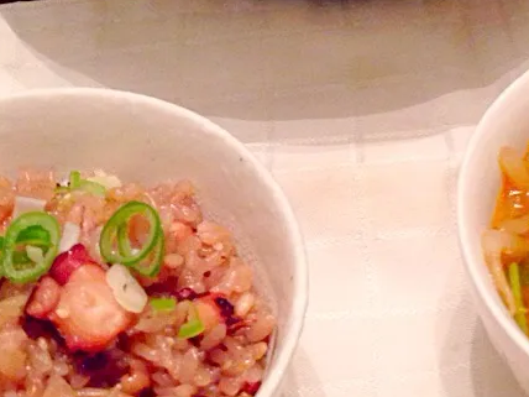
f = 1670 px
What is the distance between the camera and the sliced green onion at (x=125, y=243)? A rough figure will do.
Approx. 39cm
